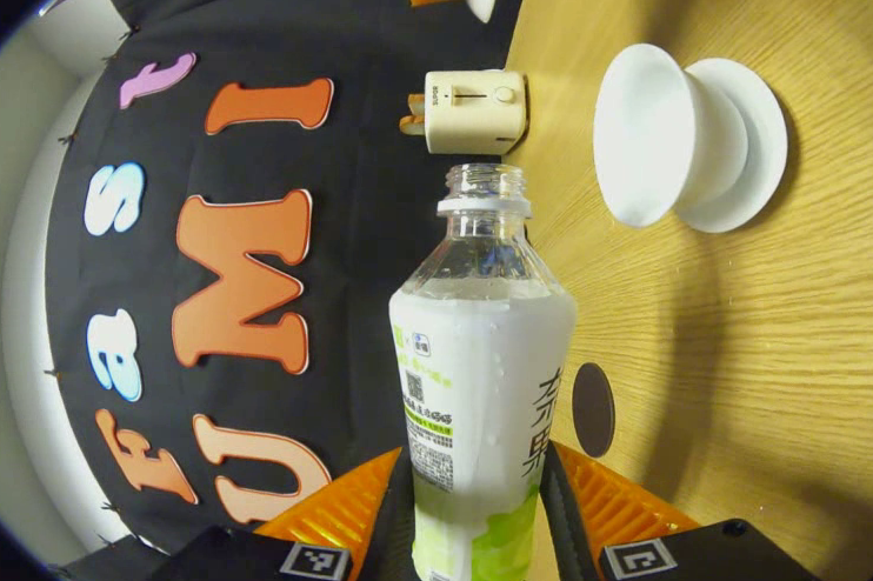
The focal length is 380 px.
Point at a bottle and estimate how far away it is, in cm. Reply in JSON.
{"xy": [479, 308], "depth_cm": 8.9}
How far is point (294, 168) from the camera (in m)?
0.601
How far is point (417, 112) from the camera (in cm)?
54.6
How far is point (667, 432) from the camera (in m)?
0.171
